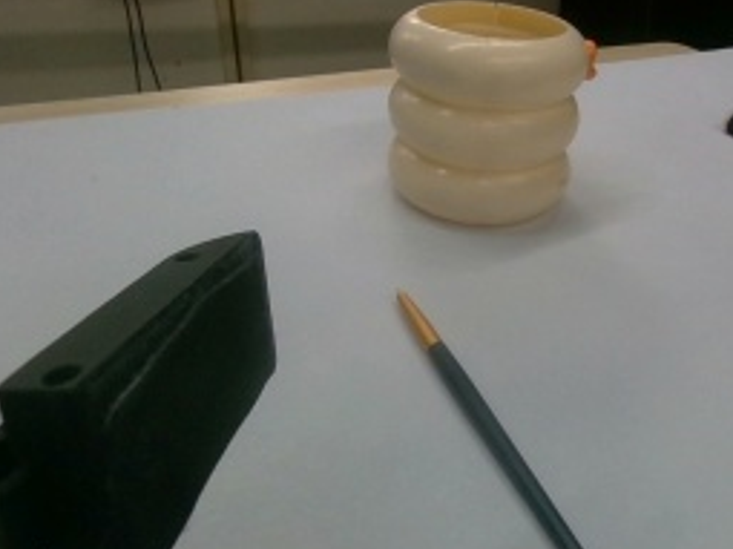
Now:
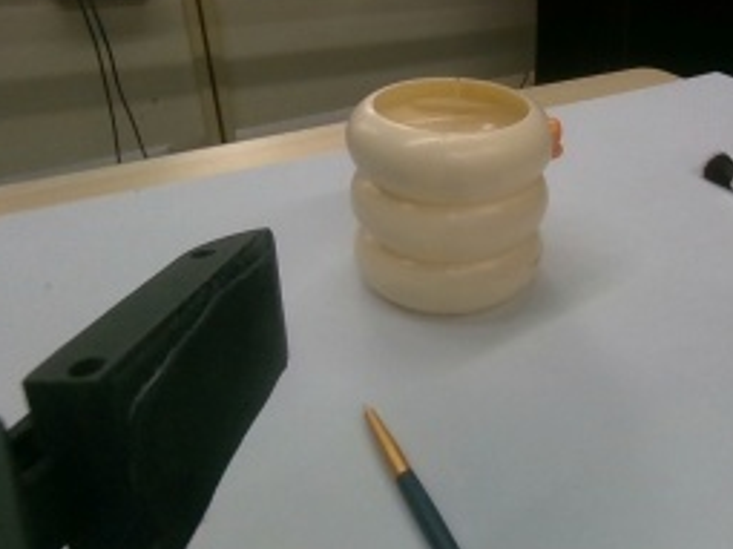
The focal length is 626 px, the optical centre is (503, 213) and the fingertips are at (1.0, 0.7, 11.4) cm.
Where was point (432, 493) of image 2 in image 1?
[461, 362]
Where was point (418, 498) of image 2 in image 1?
[448, 363]
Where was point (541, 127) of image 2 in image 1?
[579, 45]
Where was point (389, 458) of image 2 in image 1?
[421, 331]
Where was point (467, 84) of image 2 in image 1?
[504, 9]
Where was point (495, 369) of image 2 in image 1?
[522, 272]
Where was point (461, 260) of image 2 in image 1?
[494, 169]
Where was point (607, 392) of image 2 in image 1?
[631, 299]
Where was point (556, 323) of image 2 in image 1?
[581, 240]
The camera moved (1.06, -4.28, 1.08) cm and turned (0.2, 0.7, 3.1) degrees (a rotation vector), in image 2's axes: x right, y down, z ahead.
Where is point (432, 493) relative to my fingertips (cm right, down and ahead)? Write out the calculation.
In image 1: (461, 362)
Lens distortion: small
With the camera's turn undone = (461, 362) rotated by (-0.2, -0.7, -3.1) degrees = (461, 367)
Parallax in y = 367 − 493 = -126 px
Pixels from centre = 367 − 213 = 154 px
Depth = (focal length × move down − pixels from centre × move ahead) / parallax = (626 × (-4.28) − 154 × 1.08) / (-126) = (-2679.28 − 166.32) / (-126) = -2845.6 / (-126) = 22.6 cm
Right of the camera = (x − centre x) × depth / focal length = (432 − 503) × 22.6 / 626 = -2.6 cm
Down from the camera = (y − centre y) × depth / focal length = (493 − 213) × 22.6 / 626 = 10.1 cm
Offset = (right, down, depth) − fingertips = (-2.6, 10.1, 22.6) − (1.0, 0.7, 11.4) = (-3.6, 9.4, 11.2) cm
Would closing now pinch that exact spot? no
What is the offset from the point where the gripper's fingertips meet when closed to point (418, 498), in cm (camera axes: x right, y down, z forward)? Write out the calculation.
In image 1: (448, 363)
Lens distortion: small
With the camera's turn undone = (448, 363) rotated by (-0.2, -0.7, -3.1) degrees = (449, 368)
Parallax in y = 368 − 498 = -130 px
Pixels from centre = 368 − 213 = 155 px
Depth = (focal length × move down − pixels from centre × move ahead) / parallax = (626 × (-4.28) − 155 × 1.08) / (-130) = (-2679.28 − 167.4) / (-130) = -2846.68 / (-130) = 21.9 cm
Right of the camera = (x − centre x) × depth / focal length = (418 − 503) × 21.9 / 626 = -3.0 cm
Down from the camera = (y − centre y) × depth / focal length = (498 − 213) × 21.9 / 626 = 10.0 cm
Offset = (right, down, depth) − fingertips = (-3.0, 10.0, 21.9) − (1.0, 0.7, 11.4) = (-4.0, 9.3, 10.5) cm
Would closing now pinch that exact spot? no
